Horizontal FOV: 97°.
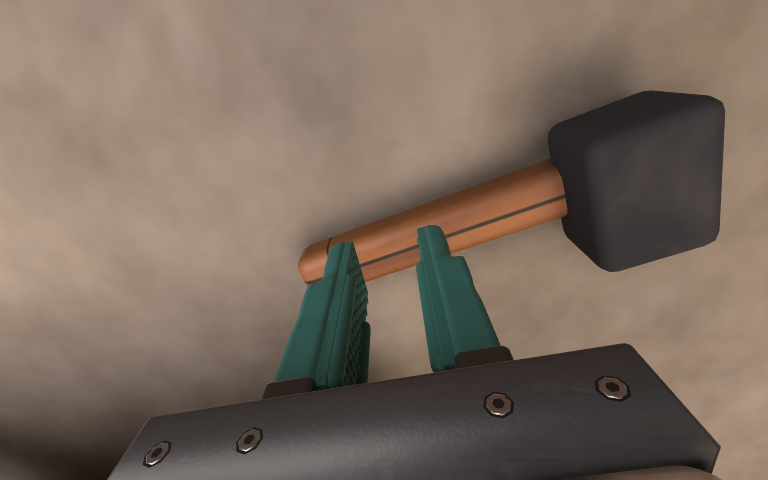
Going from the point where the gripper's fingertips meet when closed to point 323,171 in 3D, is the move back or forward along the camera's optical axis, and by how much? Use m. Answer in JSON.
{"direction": "forward", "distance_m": 0.053}

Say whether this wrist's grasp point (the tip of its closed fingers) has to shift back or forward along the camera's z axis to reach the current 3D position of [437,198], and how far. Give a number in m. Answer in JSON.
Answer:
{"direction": "forward", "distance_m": 0.060}

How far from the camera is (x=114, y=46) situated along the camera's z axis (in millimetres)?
177

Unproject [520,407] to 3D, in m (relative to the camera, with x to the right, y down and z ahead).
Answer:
(0.022, 0.027, 0.055)

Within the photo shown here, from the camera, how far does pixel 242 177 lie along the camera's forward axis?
208mm

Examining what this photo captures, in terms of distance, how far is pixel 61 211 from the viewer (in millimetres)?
218

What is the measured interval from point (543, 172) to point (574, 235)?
0.129ft

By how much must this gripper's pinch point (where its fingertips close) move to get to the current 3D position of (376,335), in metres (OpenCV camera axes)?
(-0.009, 0.063, 0.110)

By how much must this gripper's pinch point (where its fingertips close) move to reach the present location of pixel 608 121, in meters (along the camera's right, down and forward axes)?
(0.096, -0.062, -0.001)

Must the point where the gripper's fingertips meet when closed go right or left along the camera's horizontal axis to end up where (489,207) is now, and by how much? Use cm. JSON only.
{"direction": "right", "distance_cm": 5.4}

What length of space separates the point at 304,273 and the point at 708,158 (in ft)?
0.656

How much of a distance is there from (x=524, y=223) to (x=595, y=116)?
6.1 cm

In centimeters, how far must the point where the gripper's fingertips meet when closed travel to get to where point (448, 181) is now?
8.0

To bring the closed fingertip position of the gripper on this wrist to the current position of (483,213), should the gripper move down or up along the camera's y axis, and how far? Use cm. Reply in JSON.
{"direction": "up", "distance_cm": 2.4}

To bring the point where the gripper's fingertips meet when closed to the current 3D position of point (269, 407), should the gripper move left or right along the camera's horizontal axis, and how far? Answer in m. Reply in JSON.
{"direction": "left", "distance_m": 0.025}

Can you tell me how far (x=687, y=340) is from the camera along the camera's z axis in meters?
0.265

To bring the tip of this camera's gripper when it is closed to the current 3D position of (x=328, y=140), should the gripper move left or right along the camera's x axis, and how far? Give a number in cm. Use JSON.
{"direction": "left", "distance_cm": 3.5}

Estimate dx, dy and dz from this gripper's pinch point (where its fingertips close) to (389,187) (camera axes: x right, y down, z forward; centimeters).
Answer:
(0.0, -4.2, 5.7)

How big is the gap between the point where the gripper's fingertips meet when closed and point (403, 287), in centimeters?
9.4

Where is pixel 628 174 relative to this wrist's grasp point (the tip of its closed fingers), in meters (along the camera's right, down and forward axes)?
(0.100, -0.037, -0.008)
